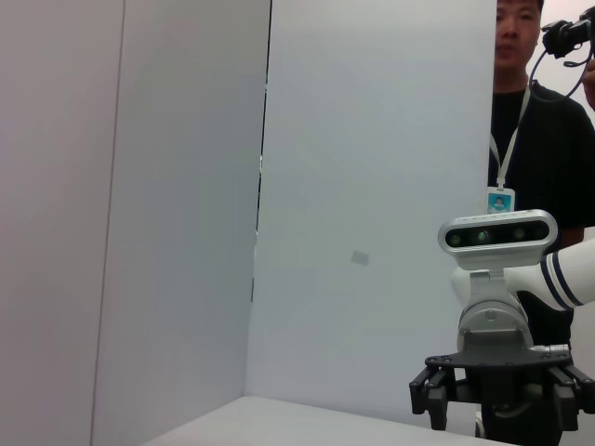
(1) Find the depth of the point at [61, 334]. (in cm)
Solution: 61.1 cm
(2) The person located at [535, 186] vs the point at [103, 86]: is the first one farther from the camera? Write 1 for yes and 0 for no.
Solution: 1
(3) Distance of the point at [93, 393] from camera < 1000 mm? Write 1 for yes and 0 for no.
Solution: 1
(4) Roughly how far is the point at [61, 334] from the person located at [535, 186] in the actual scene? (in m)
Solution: 1.052 m
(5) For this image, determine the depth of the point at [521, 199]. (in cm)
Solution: 129.1 cm
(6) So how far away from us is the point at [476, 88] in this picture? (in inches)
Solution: 38.0 in
